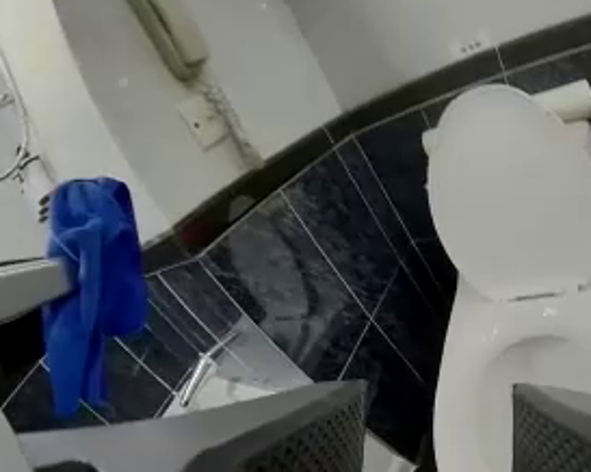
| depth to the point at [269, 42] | 0.77 m |
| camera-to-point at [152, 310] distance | 1.03 m |
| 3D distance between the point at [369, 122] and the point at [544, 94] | 0.48 m |
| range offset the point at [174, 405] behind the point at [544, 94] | 0.70 m |
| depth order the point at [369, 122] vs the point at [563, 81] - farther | the point at [369, 122] |
